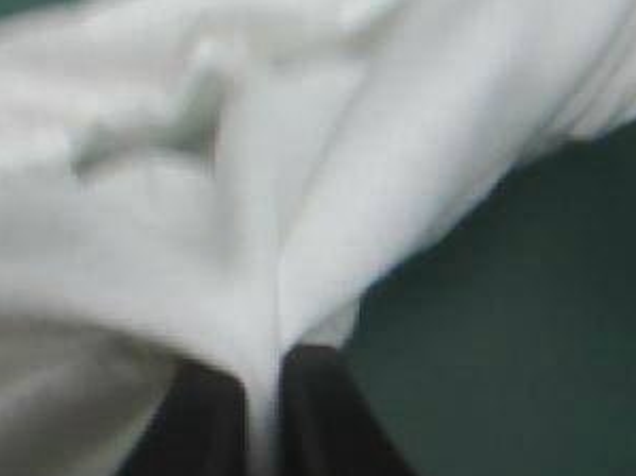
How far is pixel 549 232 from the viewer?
0.436 meters

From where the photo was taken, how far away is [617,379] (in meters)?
0.426

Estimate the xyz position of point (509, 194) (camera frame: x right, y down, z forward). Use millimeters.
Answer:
(78, -18, 437)

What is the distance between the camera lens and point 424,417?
0.409 meters

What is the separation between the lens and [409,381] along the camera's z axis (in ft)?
1.348

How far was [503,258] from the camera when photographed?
430 mm

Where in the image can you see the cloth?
(224, 175)

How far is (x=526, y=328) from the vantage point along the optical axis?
42.5 cm

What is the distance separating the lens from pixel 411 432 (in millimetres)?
406

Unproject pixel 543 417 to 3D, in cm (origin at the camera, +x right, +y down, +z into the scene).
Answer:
(8.6, 6.8, 41.8)

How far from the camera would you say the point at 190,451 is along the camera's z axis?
0.093m
